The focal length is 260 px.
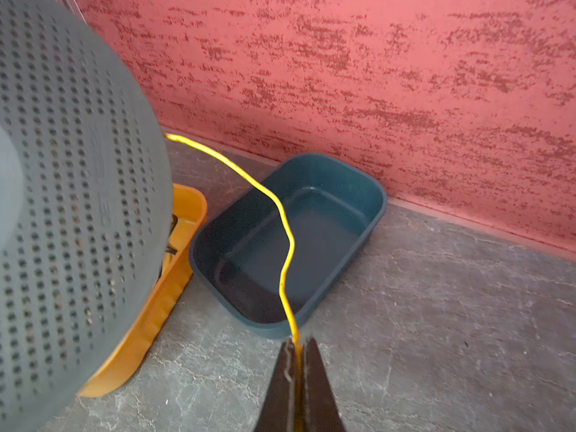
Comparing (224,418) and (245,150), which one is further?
(245,150)

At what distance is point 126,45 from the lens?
20.78 inches

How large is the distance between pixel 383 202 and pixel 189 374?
0.29m

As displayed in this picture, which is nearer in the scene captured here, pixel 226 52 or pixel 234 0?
pixel 234 0

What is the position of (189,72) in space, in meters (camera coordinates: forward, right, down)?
(0.491, -0.185, -0.253)

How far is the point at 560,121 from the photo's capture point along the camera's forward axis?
0.27 meters

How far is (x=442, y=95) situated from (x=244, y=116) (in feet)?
1.08

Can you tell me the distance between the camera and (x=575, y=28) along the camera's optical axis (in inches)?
8.75

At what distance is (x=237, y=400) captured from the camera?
0.897ft

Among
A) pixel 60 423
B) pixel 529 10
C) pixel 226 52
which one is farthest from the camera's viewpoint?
pixel 226 52

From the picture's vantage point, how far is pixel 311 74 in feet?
1.22

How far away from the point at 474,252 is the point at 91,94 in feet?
1.40

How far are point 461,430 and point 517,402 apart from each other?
2.49 inches

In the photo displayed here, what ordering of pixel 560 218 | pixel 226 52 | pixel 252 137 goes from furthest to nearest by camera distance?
1. pixel 252 137
2. pixel 226 52
3. pixel 560 218

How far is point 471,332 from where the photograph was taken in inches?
11.57

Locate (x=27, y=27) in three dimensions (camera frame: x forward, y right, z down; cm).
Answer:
(11.3, -11.2, -7.6)

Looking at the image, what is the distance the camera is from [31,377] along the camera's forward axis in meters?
0.10

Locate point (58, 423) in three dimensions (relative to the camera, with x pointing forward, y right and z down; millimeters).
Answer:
(274, -227, 192)

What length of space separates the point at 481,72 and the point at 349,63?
0.487 ft

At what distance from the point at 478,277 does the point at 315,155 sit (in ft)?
0.87

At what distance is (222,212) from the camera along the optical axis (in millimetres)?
343

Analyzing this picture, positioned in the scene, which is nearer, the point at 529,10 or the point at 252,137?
the point at 529,10

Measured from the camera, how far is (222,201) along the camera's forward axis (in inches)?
17.73
